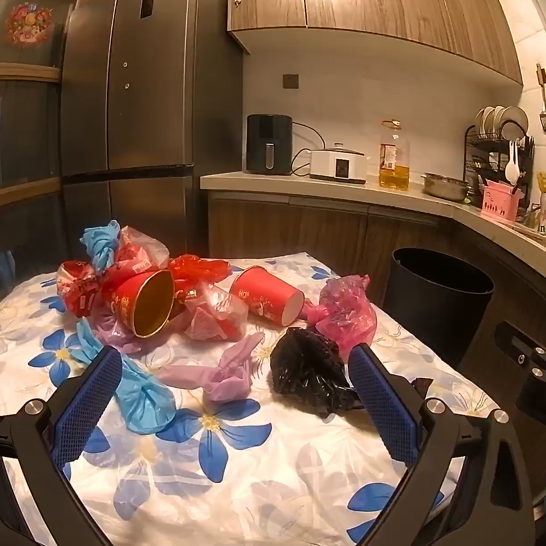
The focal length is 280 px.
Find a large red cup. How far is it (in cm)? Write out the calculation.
Position in the image: (274, 300)
Endpoints: (237, 277), (298, 315)
Span in the image = sqrt((298 - 237)**2 + (315 - 277)**2) = 72 px
Actual span ~ 9.9 cm
Distance = focal length * actual span / span in the image = 280 * 9.9 / 72 = 38.5 cm
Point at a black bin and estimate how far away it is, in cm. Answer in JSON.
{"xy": [438, 296], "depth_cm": 34.0}
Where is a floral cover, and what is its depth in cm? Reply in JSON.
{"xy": [254, 477], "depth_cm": 17.9}
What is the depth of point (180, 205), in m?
0.971
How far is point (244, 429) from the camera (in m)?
0.227
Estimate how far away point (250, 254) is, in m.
1.098
